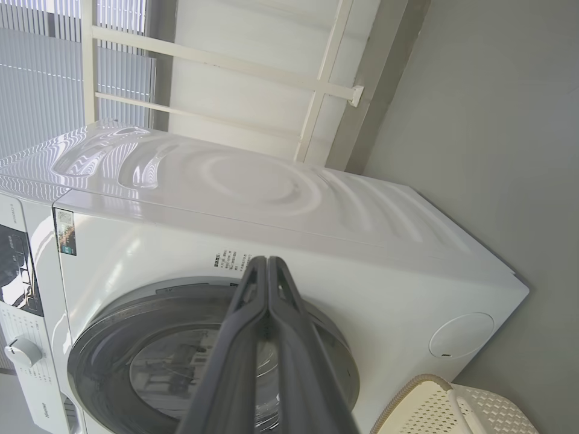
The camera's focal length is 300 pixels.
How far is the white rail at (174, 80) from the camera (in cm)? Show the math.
True size ≈ 83.1 cm
Edges: (83, 80), (329, 80)
Size in the image = 329 − 83 = 246 px
Depth = focal length × true size / size in the image = 300 × 83.1 / 246 = 101.3 cm
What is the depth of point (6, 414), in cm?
160.3
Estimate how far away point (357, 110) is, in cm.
103.4
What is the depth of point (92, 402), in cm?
46.4
